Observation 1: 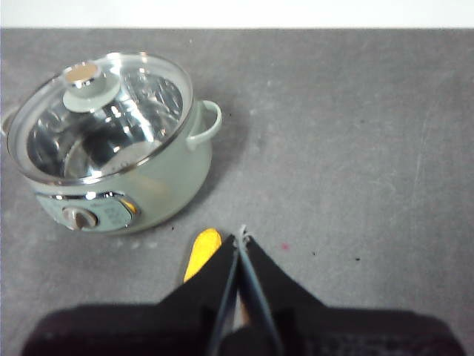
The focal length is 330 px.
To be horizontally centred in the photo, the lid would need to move right.
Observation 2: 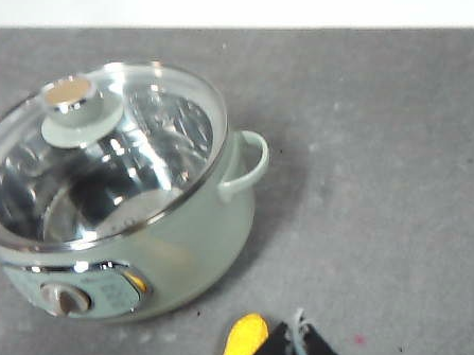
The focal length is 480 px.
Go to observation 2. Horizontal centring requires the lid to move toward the right.
